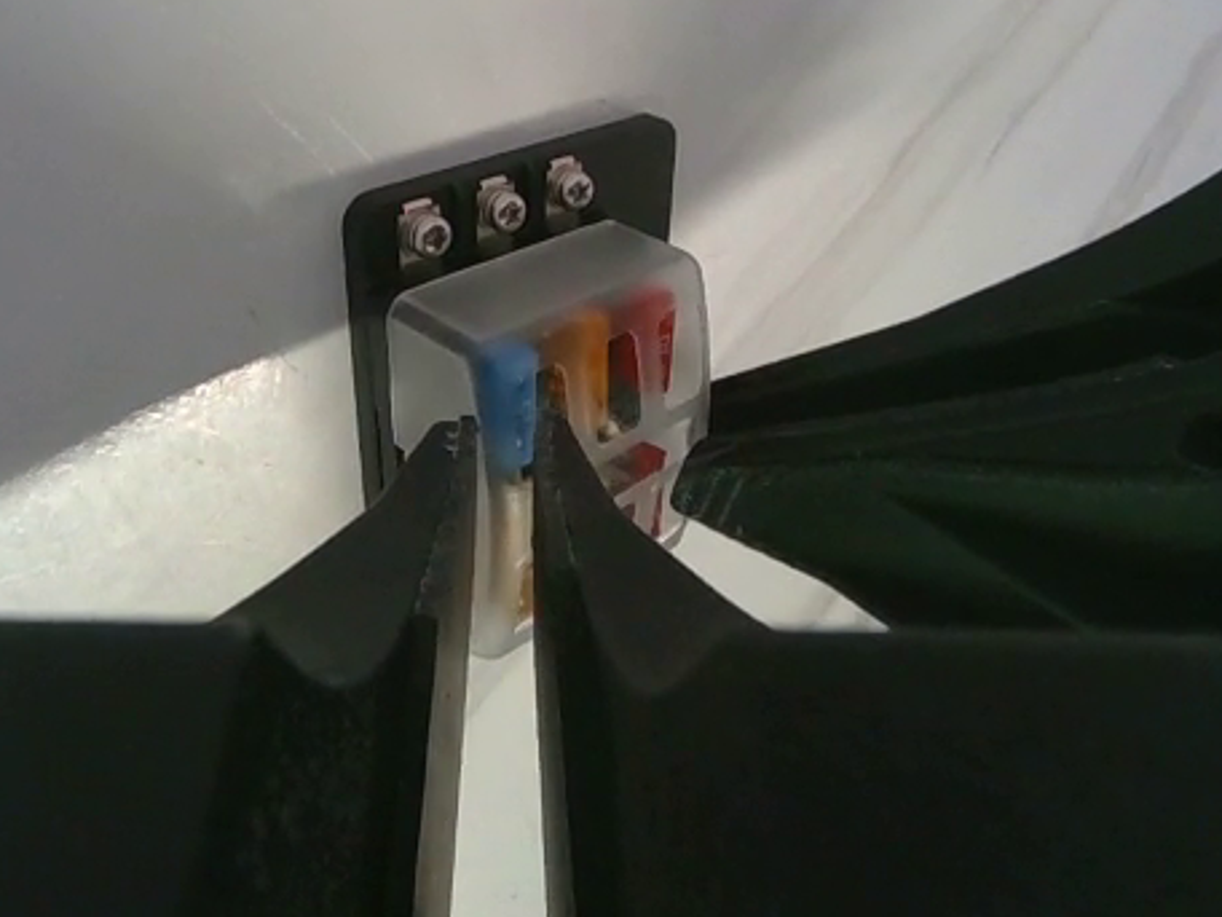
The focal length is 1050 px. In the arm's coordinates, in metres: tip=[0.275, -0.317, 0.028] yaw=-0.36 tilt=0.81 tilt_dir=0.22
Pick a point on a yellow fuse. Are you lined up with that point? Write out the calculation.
Yellow fuse: pixel (574, 352)
Spot straight below the gripper: (400, 393)
Offset right in the picture ≈ 0.021 m
Offset up in the picture ≈ 0.006 m
Picture right, in the arm's axes = (cos(yaw), sin(yaw)) = (cos(-0.36), sin(-0.36)) = (0.936, -0.352)
Picture up, in the arm's axes = (-sin(yaw), cos(yaw)) = (0.352, 0.936)
Move = offset right × picture right + offset up × picture up = 0.021 × (0.936, -0.352) + 0.006 × (0.352, 0.936) = (0.022, -0.002) m
New position = tip + move = (0.275, -0.317) + (0.022, -0.002) = (0.297, -0.319) m
Distance to move = √(0.022² + (-0.002)²) = 0.022 m
Lined up (within 0.02 m)? 0.022 ≥ 0.02, so no
